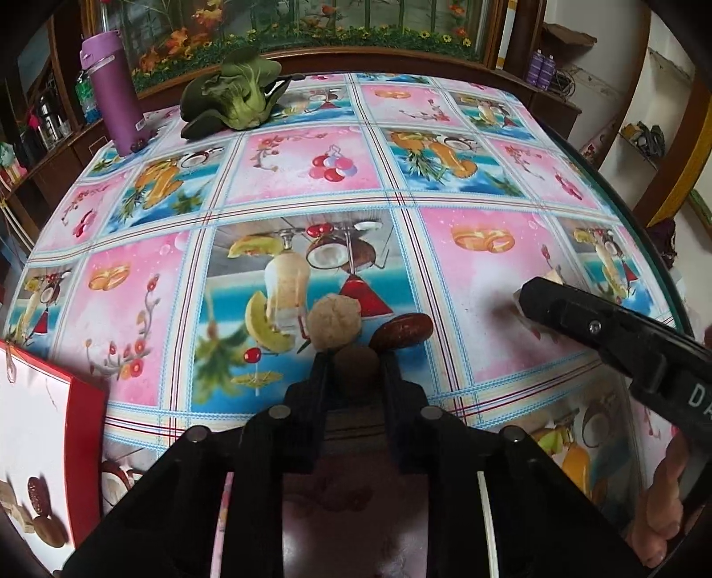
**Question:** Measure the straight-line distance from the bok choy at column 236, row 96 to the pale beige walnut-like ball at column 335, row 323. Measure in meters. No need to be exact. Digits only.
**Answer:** 0.26

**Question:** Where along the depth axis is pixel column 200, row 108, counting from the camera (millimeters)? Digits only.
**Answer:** 209

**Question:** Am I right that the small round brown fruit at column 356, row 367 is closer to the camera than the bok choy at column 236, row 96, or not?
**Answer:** yes

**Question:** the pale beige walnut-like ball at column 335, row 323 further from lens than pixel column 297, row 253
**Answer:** no

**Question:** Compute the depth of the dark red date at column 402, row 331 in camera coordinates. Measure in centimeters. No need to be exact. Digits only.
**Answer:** 11

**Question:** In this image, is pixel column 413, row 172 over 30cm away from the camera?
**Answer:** no

